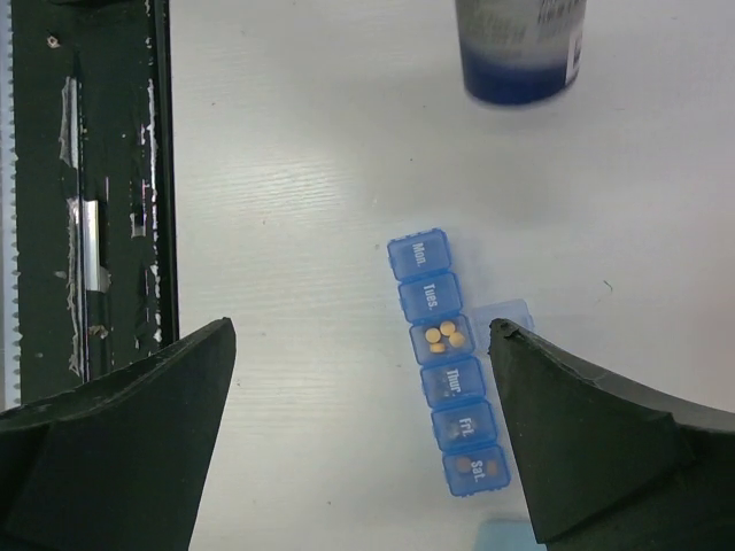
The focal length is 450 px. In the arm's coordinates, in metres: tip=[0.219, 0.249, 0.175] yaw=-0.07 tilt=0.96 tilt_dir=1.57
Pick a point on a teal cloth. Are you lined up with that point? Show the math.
Teal cloth: at (496, 534)
Spot straight below the gripper: (384, 317)
Gap right in the picture ≈ 0.073 m
Gap up in the picture ≈ -0.141 m
Picture right, in the arm's axes = (cos(yaw), sin(yaw)) = (cos(-0.07), sin(-0.07)) = (0.998, -0.070)
Picture up, in the arm's axes = (-sin(yaw), cos(yaw)) = (0.070, 0.998)
Move = gap right × picture right + gap up × picture up = 0.073 × (0.998, -0.070) + (-0.141) × (0.070, 0.998) = (0.063, -0.146) m
Goal = tip + move = (0.219, 0.249) + (0.063, -0.146) = (0.282, 0.103) m
Length of the move = √(0.063² + (-0.146)²) = 0.159 m
Lined up (within 0.02 m)? 0.159 ≥ 0.02, so no
